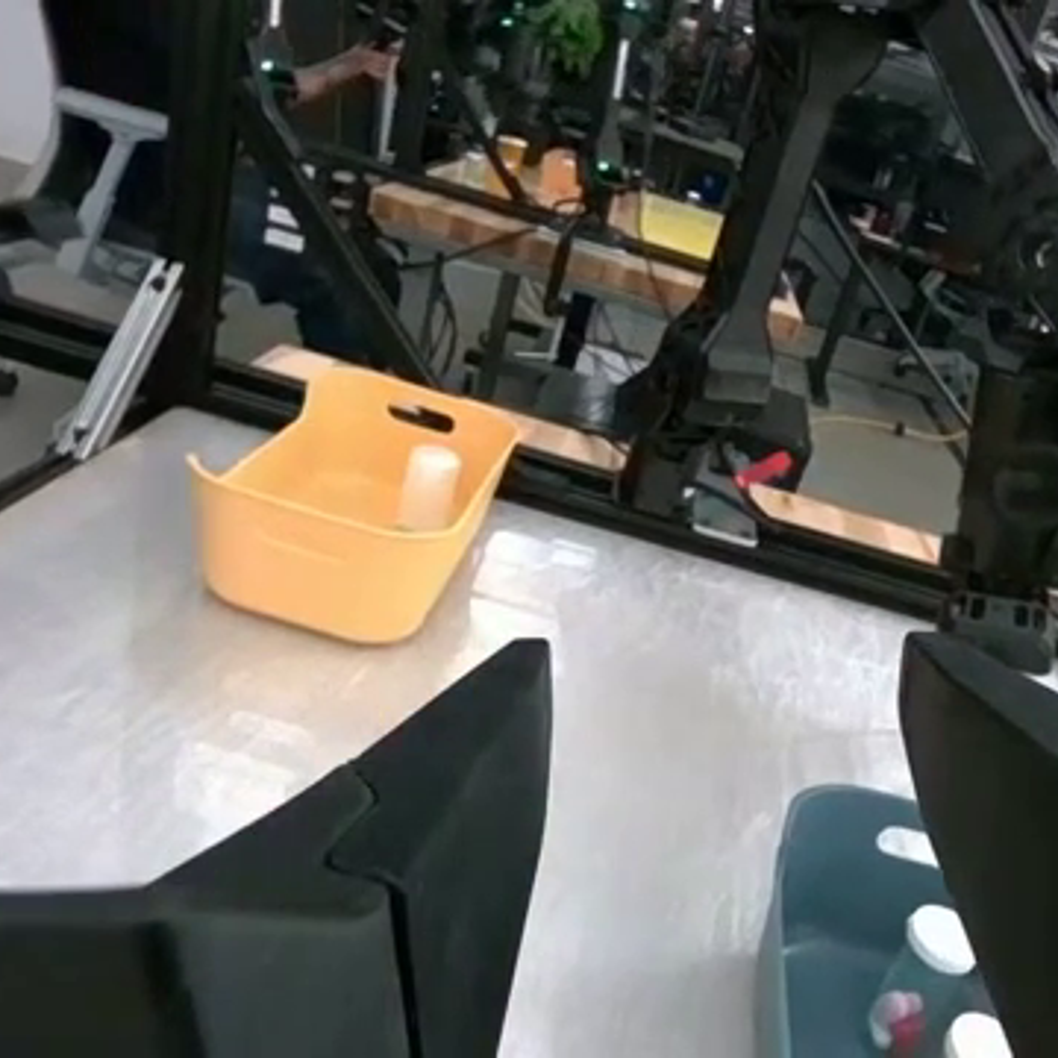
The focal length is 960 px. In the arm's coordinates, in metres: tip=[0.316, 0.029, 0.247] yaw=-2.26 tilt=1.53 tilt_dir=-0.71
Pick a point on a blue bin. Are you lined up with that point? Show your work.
Blue bin: pixel (853, 912)
Going straight down, the gripper lands: below the image
Gap right in the image ~ 0.143 m
Gap up in the image ~ 0.215 m
Image right, in the arm's axes = (cos(yaw), sin(yaw)) = (cos(-2.26), sin(-2.26)) = (-0.636, -0.772)
Image up, in the arm's axes = (-sin(yaw), cos(yaw)) = (0.772, -0.636)
Move = gap right * image right + gap up * image up = 0.143 * (-0.636, -0.772) + 0.215 * (0.772, -0.636) = (0.075, -0.247) m
Goal = tip + move = (0.316, 0.029) + (0.075, -0.247) = (0.391, -0.218) m
Distance to move = sqrt(0.075**2 + (-0.247)**2) = 0.258 m
Lined up (within 0.02 m)? 0.258 >= 0.02, so no
